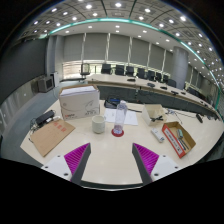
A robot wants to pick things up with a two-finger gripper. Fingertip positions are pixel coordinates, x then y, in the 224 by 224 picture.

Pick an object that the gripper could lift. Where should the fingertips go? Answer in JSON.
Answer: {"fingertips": [[115, 106], [129, 110]]}

